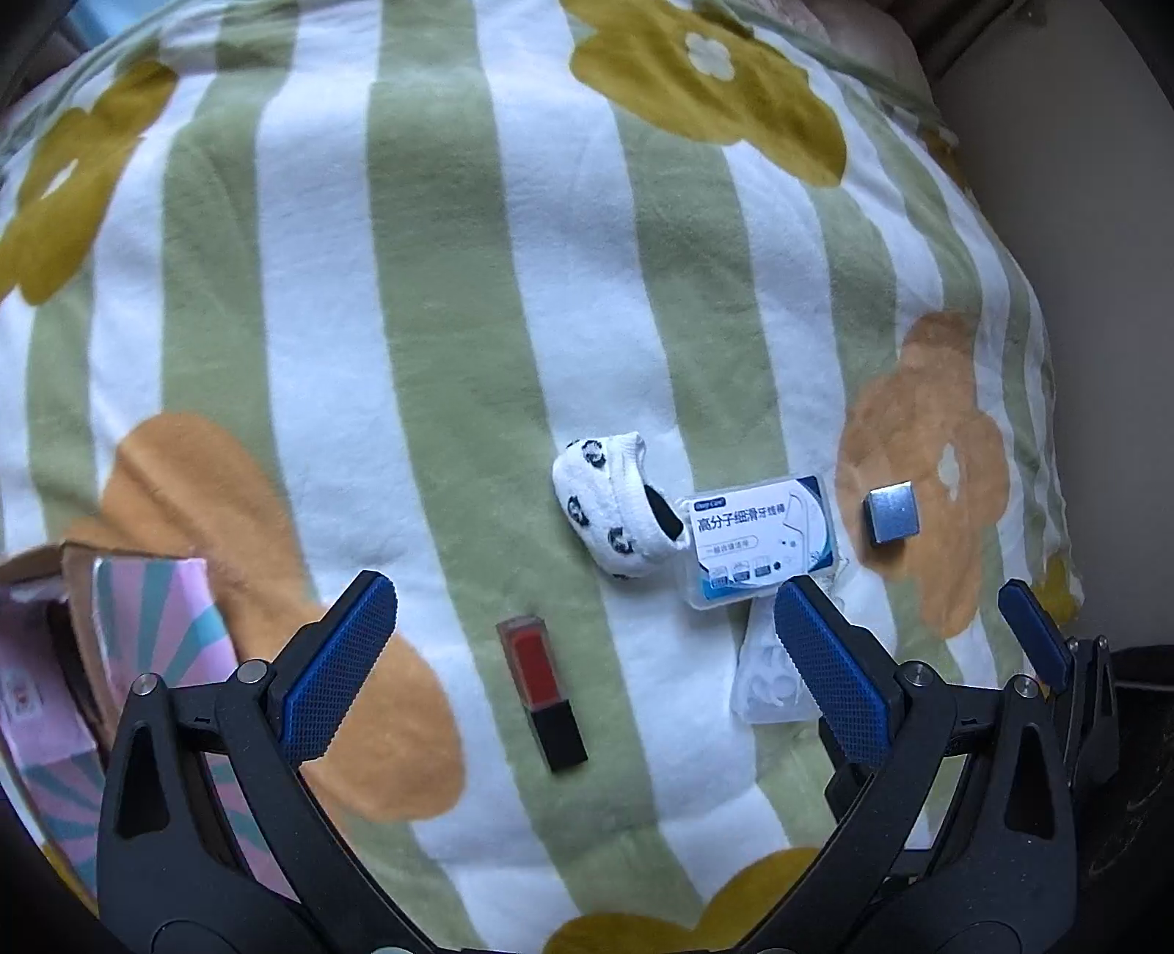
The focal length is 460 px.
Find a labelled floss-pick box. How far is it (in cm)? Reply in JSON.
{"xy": [760, 541], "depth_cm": 22.2}
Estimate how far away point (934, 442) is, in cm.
31.2
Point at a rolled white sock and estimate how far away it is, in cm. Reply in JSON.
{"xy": [613, 507], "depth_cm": 21.1}
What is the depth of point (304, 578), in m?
0.199
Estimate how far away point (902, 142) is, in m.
0.330
